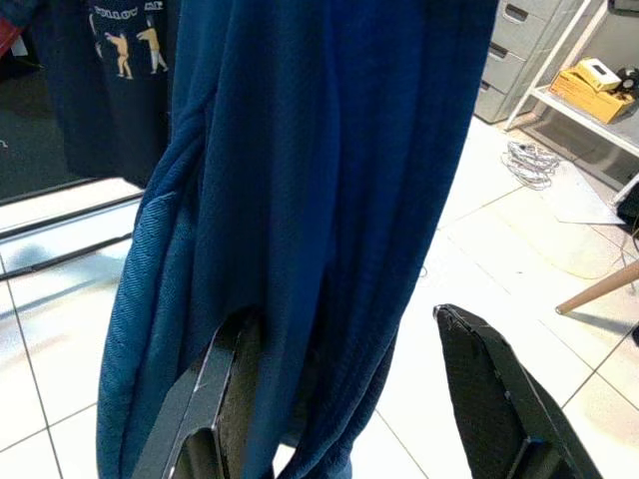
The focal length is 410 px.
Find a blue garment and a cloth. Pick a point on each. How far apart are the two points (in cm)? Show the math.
Blue garment: pixel (301, 184), depth ~ 8.7 cm
Cloth: pixel (105, 79), depth ~ 56.7 cm
Offset across the image ~ 36.7 cm
Depth offset = 56.7 - 8.7 = 48.0 cm
Distance = sqrt(offset across the image**2 + depth offset**2) = sqrt(36.7**2 + 48.0**2) = 60.4 cm
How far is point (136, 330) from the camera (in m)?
0.10
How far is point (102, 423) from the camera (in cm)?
11.3
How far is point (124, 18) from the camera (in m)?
0.51
